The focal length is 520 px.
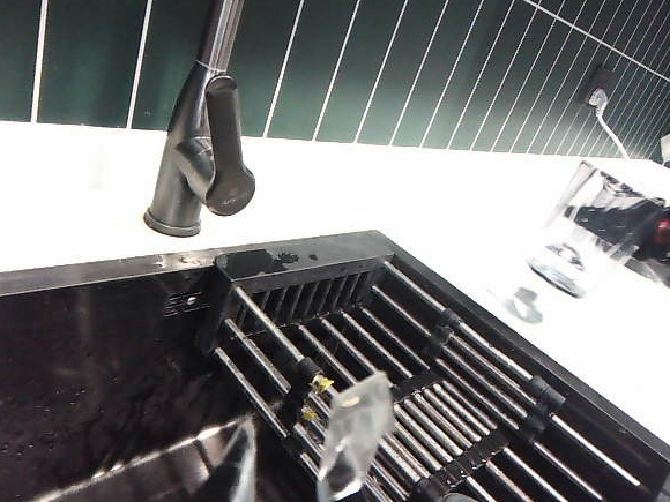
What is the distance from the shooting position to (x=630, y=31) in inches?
42.01

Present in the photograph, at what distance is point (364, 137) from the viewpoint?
0.69 metres

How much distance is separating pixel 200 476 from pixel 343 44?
0.47 meters

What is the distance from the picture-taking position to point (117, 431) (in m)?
0.44

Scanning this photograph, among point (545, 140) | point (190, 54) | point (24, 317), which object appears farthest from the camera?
point (545, 140)

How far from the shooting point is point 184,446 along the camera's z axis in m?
0.51

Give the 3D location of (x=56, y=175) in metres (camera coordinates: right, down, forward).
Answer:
(-0.227, -0.061, 0.432)

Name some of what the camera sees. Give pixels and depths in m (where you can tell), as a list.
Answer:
- clear mug (578,229)
- counter (608,349): 0.551 m
- faucet (195,164): 0.395 m
- sink (75,373): 0.381 m

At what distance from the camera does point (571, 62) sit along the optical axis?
97.1 centimetres

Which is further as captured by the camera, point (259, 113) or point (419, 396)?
point (259, 113)

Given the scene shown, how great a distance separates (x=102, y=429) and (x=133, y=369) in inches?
2.32

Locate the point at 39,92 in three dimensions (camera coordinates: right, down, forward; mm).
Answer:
(-224, -120, 401)

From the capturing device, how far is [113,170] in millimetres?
463

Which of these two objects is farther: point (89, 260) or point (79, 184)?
point (79, 184)

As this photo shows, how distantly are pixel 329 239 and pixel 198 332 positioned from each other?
0.529ft

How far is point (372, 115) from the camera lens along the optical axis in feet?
2.23

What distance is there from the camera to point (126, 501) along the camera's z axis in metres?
0.44

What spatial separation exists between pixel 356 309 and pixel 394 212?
0.586 ft
